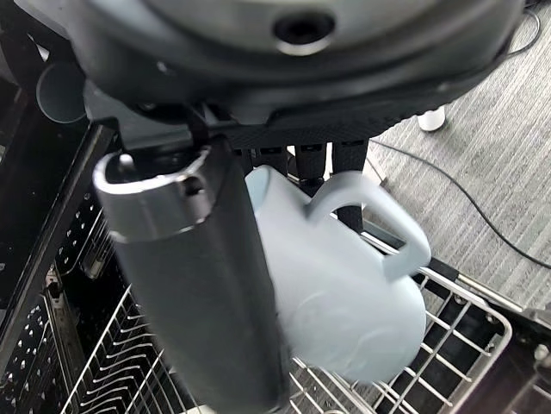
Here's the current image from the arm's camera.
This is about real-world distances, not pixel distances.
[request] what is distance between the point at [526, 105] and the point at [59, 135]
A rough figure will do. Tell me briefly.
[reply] My estimate is 83 centimetres.
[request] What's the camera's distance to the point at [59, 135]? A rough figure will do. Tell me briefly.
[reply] Around 21 centimetres.
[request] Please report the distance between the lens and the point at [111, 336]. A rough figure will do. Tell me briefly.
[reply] Somewhere near 35 centimetres.
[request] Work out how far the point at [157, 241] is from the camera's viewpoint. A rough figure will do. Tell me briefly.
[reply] The depth is 6 centimetres.
